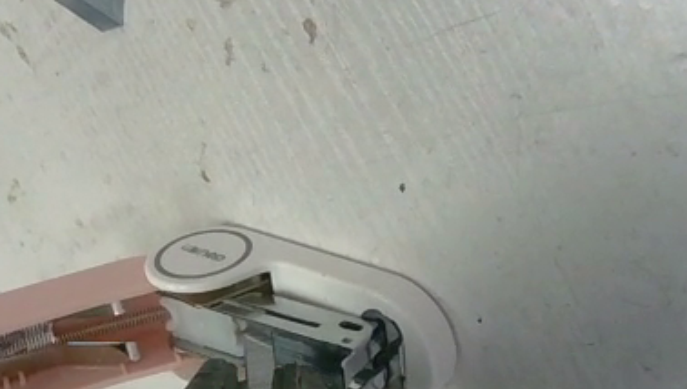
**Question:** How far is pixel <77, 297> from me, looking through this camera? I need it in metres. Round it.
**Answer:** 0.16

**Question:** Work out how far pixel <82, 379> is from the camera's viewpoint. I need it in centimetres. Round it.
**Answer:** 16

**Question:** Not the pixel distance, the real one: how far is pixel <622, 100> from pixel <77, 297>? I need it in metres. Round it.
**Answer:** 0.11

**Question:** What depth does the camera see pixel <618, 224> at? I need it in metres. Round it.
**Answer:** 0.12

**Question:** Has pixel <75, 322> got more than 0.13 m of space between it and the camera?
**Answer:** Yep.

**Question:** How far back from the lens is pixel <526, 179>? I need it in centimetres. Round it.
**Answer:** 13

